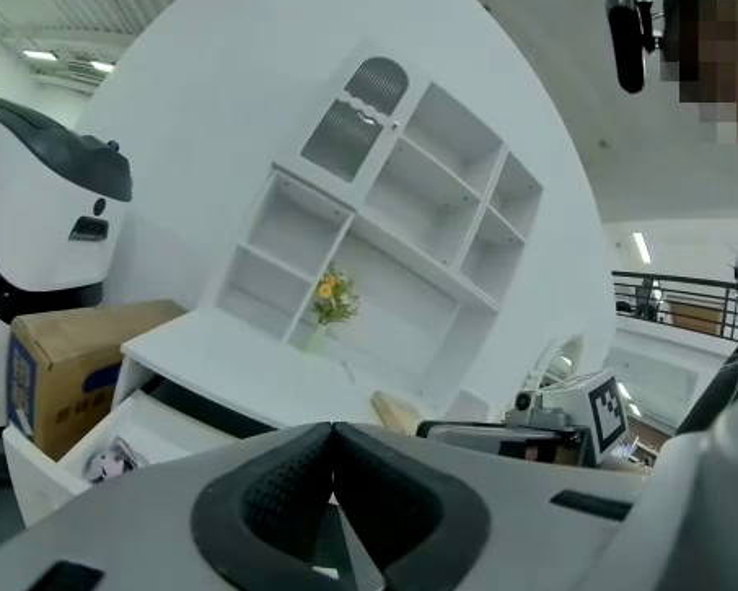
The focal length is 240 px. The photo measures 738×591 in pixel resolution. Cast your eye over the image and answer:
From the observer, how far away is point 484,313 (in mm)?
1075

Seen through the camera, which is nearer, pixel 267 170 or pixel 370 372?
pixel 267 170

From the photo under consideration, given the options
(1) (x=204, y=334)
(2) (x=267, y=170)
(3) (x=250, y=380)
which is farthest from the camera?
(2) (x=267, y=170)

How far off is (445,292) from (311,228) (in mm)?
688

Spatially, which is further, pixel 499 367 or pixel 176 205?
pixel 499 367

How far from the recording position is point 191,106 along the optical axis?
0.761 m

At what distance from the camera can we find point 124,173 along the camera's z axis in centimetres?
49.0

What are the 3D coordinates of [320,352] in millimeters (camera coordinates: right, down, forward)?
(-194, 232, 960)

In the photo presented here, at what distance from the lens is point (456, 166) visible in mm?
1139

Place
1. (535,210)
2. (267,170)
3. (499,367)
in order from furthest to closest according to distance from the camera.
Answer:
1. (499,367)
2. (535,210)
3. (267,170)

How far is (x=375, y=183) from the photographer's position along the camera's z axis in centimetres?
104.1

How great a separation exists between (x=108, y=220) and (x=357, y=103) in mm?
909

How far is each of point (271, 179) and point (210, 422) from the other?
71.5cm

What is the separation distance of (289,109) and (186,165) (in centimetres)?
50.6

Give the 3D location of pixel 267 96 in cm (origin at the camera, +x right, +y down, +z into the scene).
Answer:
(-41.2, -89.4, 86.2)

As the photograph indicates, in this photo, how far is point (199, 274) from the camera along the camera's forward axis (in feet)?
2.835

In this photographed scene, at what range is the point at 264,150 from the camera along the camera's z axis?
0.892m

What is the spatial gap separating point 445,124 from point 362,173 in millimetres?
588

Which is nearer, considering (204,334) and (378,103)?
(204,334)

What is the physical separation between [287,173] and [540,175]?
4.982 feet

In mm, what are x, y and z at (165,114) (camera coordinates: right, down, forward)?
(-867, -836, 726)

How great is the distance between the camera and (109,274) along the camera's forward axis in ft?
2.353

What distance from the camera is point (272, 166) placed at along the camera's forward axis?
0.679 metres
